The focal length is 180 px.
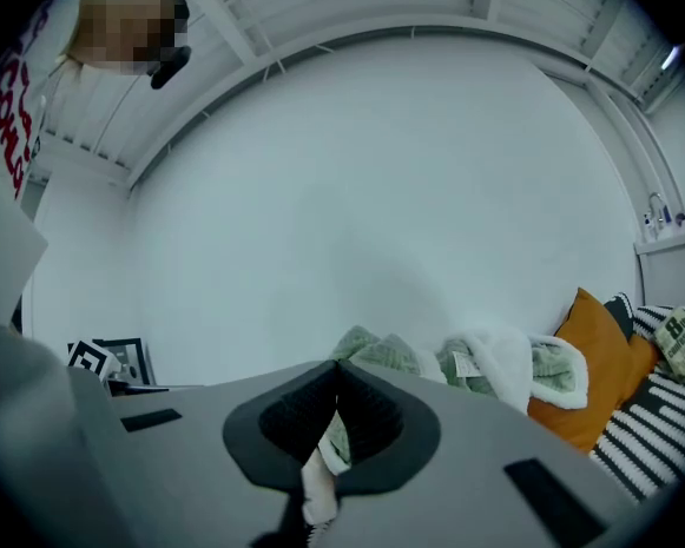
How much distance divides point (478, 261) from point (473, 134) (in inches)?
21.72

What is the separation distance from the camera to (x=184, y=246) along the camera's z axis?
0.848m

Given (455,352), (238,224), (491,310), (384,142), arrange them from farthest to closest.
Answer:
(238,224)
(384,142)
(491,310)
(455,352)

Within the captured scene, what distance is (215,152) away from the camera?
2.918 ft

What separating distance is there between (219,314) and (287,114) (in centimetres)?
111.0

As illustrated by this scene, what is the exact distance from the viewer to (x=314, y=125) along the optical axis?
71.3cm

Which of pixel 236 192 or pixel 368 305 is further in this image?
pixel 236 192

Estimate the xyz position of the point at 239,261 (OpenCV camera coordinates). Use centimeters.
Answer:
(-45.4, -5.7, 72.2)

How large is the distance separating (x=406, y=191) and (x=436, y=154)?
8.47 inches

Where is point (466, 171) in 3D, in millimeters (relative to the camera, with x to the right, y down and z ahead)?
(463, -382, 532)

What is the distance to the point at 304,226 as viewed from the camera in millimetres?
661

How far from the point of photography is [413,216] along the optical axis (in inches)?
22.38

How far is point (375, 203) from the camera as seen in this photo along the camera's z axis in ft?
1.983

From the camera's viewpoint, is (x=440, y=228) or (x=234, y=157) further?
(x=234, y=157)

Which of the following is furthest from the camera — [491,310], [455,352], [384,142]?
[384,142]

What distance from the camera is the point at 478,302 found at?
19.30 inches

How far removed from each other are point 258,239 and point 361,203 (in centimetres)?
44.8

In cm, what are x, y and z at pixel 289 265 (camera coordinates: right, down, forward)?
(-20.2, -3.1, 66.1)

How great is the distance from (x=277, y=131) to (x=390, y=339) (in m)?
1.091

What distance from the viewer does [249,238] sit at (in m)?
0.721

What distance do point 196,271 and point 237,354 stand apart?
0.501 meters

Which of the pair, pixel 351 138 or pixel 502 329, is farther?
pixel 351 138

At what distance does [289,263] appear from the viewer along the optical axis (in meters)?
0.661
